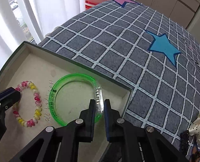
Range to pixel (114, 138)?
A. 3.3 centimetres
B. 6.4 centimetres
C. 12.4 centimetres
B. 6.4 centimetres
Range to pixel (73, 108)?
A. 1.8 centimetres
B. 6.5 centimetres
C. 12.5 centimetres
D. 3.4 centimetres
C. 12.5 centimetres
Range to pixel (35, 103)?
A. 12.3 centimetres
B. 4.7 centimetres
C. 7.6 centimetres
A. 12.3 centimetres
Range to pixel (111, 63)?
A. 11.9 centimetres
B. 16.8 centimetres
B. 16.8 centimetres
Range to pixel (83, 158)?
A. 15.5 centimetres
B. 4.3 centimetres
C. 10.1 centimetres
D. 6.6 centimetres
C. 10.1 centimetres
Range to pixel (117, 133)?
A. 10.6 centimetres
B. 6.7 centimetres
B. 6.7 centimetres
